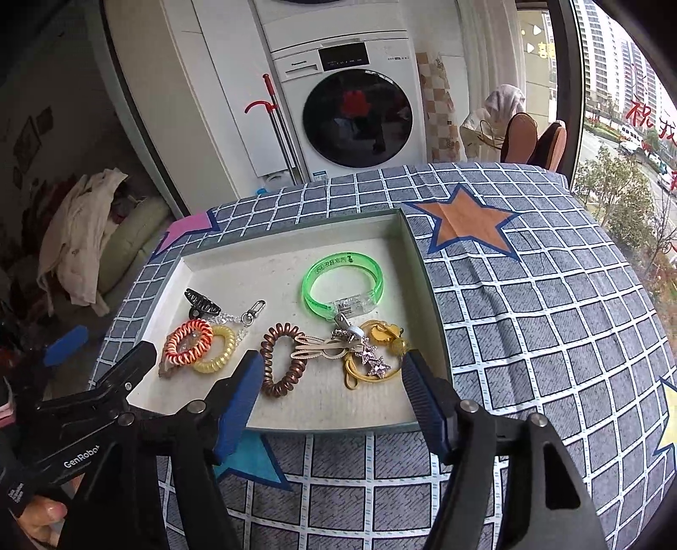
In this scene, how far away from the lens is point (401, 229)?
26.2 cm

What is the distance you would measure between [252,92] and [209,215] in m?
0.87

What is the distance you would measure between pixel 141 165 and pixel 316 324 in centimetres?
121.5

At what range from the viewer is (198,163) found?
848 millimetres

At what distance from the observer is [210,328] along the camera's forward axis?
22.2 centimetres

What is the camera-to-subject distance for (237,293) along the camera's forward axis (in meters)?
0.28

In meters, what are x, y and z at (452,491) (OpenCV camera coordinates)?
(0.029, 0.048, 0.043)

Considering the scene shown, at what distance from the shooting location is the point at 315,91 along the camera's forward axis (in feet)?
2.88

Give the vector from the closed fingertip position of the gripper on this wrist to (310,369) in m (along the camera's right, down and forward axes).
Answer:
(-0.017, 0.027, 0.069)

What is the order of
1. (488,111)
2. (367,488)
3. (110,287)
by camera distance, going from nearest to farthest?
(367,488) < (488,111) < (110,287)

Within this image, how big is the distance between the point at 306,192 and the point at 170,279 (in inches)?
9.61

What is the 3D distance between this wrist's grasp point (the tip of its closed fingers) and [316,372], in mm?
74

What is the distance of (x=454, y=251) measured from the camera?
0.25 metres

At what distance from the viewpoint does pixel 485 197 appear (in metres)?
0.30

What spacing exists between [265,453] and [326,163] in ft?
4.05

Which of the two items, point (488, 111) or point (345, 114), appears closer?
point (488, 111)

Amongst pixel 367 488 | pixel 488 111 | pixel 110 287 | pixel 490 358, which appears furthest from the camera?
pixel 110 287

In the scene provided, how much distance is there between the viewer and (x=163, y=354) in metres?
0.23

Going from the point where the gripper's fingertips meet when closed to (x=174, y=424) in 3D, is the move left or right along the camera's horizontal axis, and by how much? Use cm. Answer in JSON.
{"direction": "left", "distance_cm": 5.4}

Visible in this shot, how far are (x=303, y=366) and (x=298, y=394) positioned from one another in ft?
0.08

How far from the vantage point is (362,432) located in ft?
0.45

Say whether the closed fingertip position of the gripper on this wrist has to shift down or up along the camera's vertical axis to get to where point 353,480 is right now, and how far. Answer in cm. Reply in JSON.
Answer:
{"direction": "down", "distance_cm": 9.0}

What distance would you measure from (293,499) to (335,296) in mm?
178

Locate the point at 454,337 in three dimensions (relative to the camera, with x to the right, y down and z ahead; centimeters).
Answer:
(9.8, 3.9, 19.0)

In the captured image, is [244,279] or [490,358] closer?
[490,358]

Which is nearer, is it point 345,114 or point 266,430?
point 266,430

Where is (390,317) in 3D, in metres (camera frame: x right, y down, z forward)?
(0.050, 0.024, 0.215)
